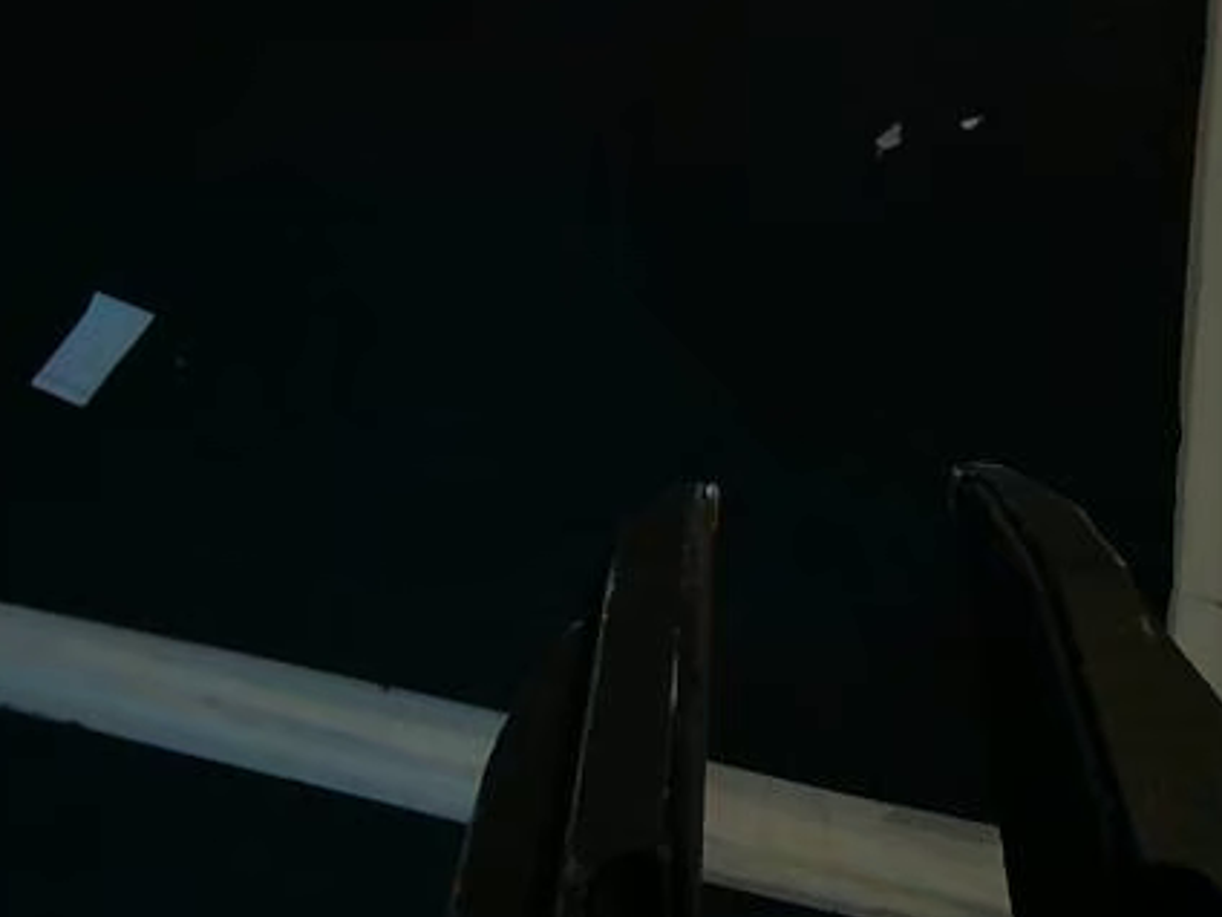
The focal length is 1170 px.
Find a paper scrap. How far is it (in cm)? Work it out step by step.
Position in the image: (110, 324)
Opposite edges: (58, 396), (126, 303)
Apparent span = √((126 − 58)² + (396 − 303)²) = 115 px
Physical span ≈ 8.7 cm
Depth = focal length × physical span ÷ apparent span = 1170 × 8.7 ÷ 115 = 88.5 cm
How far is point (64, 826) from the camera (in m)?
0.759
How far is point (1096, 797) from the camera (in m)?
0.070
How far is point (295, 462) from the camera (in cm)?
86.2
